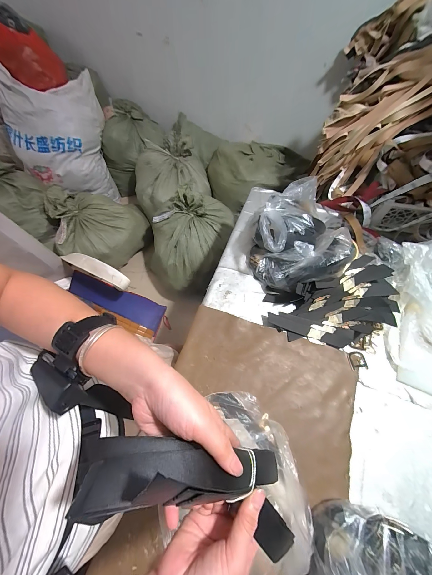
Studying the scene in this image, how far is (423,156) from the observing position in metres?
0.655

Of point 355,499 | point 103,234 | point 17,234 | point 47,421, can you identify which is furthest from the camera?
point 103,234

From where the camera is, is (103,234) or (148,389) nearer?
(148,389)

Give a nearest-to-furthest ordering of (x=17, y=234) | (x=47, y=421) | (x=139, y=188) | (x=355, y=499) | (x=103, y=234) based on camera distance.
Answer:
1. (x=47, y=421)
2. (x=355, y=499)
3. (x=17, y=234)
4. (x=103, y=234)
5. (x=139, y=188)

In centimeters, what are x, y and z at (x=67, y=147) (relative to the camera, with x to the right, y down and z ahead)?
(-86.0, -81.0, 132.1)

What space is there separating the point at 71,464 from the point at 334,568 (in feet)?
1.632

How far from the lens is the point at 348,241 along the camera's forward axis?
0.596 m

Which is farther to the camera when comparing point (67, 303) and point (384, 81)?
point (384, 81)

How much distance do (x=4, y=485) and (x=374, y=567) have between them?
2.018 feet

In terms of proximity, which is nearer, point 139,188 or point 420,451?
point 420,451

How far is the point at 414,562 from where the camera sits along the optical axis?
0.410 metres

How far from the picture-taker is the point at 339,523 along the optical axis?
1.456 ft

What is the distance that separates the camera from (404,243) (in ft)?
2.119

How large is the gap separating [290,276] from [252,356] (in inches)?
9.50

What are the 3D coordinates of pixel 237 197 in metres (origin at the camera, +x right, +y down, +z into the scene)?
(0.130, -0.554, 1.406)

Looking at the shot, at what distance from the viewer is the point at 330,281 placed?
0.644m

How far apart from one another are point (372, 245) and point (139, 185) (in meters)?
1.325

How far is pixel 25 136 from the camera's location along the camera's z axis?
1.297 metres

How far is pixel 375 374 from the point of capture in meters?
0.601

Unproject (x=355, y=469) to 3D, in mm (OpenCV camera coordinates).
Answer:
(318, 415, 523)

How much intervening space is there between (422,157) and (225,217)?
0.794 metres

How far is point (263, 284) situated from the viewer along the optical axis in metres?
0.707

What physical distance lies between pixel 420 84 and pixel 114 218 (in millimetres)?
1375
